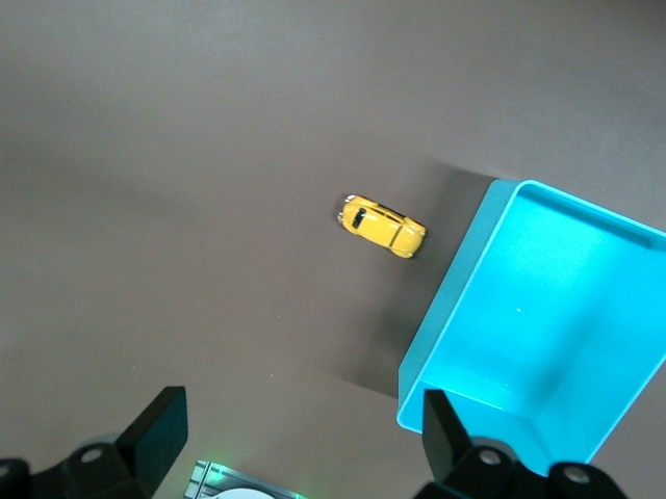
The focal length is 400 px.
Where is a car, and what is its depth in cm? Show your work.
Position in the image: (382, 227)
Edge pixels: (342, 206), (421, 245)
Size in the image = √((421 - 342)² + (245 - 206)²) = 88 px
Actual size ≈ 10.9 cm
Depth = focal length × actual size / size in the image = 400 × 10.9 / 88 = 49.5 cm
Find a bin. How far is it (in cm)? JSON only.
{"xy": [541, 323], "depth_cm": 54.2}
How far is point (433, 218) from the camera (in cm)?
51.3
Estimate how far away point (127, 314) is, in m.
0.578
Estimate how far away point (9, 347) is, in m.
0.606
